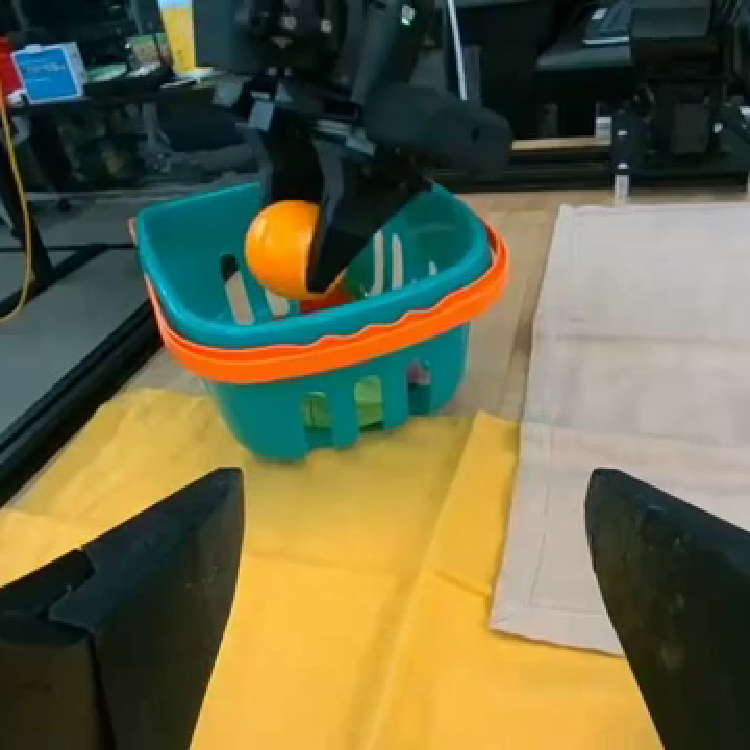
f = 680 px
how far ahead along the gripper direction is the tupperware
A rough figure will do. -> 0.17 m
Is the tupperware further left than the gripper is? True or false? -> true
